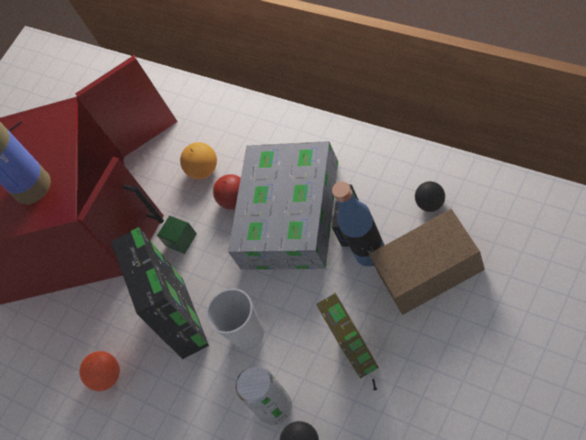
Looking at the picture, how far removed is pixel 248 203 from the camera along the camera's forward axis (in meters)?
1.90

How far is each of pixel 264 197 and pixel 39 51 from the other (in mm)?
803

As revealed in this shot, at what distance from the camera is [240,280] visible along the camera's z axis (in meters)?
1.91

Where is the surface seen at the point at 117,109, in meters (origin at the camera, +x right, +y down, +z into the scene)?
(-0.355, -0.223, 2.024)

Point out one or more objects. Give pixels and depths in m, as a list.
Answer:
- box (428, 261): 1.735 m
- can (264, 395): 1.644 m

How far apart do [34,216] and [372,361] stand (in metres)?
0.67

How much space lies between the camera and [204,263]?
1947mm

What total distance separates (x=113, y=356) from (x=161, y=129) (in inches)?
20.61

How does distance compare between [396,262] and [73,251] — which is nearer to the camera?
[396,262]

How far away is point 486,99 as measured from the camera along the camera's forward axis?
2.00 meters

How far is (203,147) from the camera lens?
2.01 meters

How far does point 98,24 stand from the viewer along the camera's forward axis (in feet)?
8.46

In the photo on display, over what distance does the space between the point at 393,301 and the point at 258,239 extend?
27.2cm

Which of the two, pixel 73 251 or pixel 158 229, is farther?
pixel 158 229

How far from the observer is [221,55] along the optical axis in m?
2.40

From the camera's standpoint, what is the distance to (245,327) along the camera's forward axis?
5.720ft

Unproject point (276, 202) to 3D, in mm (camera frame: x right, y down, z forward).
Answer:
(-32, -34, 1878)
